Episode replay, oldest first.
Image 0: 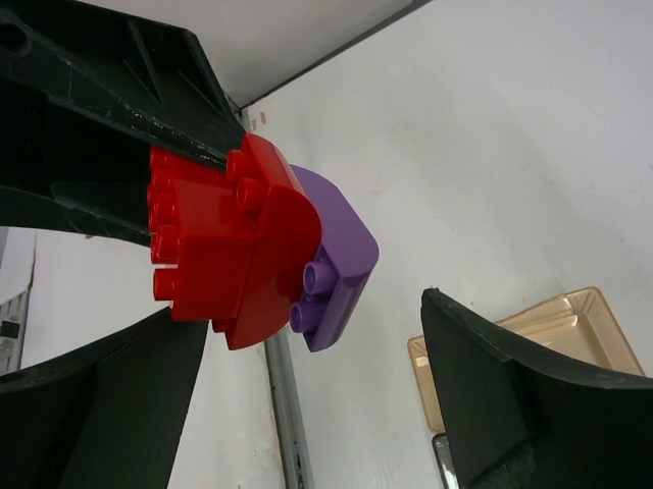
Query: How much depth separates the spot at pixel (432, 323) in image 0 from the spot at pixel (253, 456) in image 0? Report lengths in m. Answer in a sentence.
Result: The depth offset of the spot at pixel (253, 456) in image 0 relative to the spot at pixel (432, 323) in image 0 is 0.316 metres.
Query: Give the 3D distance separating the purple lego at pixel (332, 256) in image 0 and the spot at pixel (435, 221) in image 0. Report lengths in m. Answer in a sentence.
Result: The purple lego at pixel (332, 256) in image 0 and the spot at pixel (435, 221) in image 0 sit about 0.375 metres from each other.
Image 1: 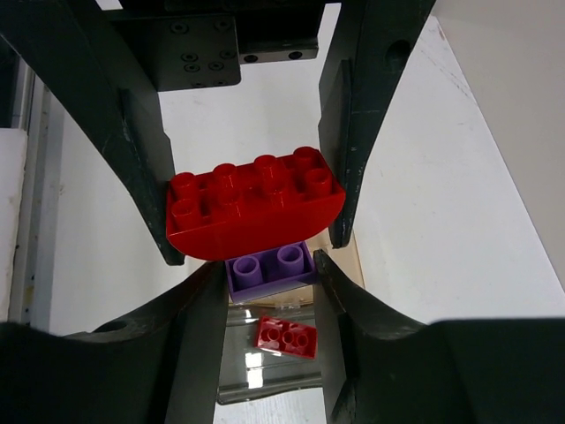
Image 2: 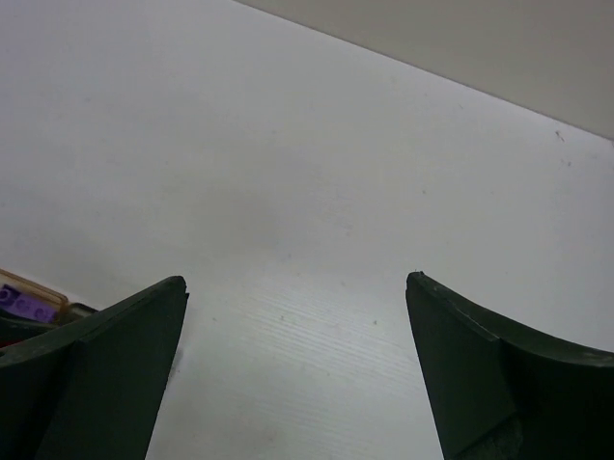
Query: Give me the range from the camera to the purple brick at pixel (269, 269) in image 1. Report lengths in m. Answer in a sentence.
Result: Along the camera's viewing axis, the purple brick at pixel (269, 269) in image 1 is 0.132 metres out.
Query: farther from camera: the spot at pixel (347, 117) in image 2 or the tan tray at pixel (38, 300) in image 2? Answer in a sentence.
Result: Between the spot at pixel (347, 117) in image 2 and the tan tray at pixel (38, 300) in image 2, the greater distance from the camera belongs to the spot at pixel (347, 117) in image 2.
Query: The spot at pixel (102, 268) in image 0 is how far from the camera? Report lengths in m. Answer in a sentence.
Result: The camera is separated from the spot at pixel (102, 268) in image 0 by 0.702 metres.
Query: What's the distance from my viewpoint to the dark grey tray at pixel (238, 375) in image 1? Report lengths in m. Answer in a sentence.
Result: The picture puts the dark grey tray at pixel (238, 375) in image 1 at a depth of 0.357 metres.
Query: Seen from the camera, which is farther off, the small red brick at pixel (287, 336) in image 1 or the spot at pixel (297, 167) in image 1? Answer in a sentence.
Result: Between the small red brick at pixel (287, 336) in image 1 and the spot at pixel (297, 167) in image 1, the object deeper in the scene is the small red brick at pixel (287, 336) in image 1.
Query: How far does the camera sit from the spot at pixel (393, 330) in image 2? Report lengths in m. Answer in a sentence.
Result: The camera is separated from the spot at pixel (393, 330) in image 2 by 0.353 metres.
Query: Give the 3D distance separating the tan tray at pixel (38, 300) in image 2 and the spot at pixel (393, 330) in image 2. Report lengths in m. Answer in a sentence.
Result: In the real scene, the tan tray at pixel (38, 300) in image 2 and the spot at pixel (393, 330) in image 2 are separated by 0.299 metres, point to point.
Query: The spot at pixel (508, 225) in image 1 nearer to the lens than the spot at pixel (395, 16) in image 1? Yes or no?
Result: no
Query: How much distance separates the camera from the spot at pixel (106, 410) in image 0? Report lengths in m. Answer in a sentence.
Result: Along the camera's viewing axis, the spot at pixel (106, 410) in image 0 is 0.081 metres out.
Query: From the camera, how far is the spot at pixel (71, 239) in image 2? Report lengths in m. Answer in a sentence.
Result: The estimated depth of the spot at pixel (71, 239) in image 2 from the camera is 0.338 metres.
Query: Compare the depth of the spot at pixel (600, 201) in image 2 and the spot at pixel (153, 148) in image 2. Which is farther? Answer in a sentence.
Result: Comparing how far the spot at pixel (600, 201) in image 2 and the spot at pixel (153, 148) in image 2 are from the camera, the farther is the spot at pixel (600, 201) in image 2.
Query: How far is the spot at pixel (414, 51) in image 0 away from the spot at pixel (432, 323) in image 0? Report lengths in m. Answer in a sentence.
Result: The vector from the spot at pixel (414, 51) in image 0 to the spot at pixel (432, 323) in image 0 has a length of 0.553 metres.
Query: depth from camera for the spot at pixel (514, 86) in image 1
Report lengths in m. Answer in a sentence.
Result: The spot at pixel (514, 86) in image 1 lies at roughly 0.597 metres from the camera.
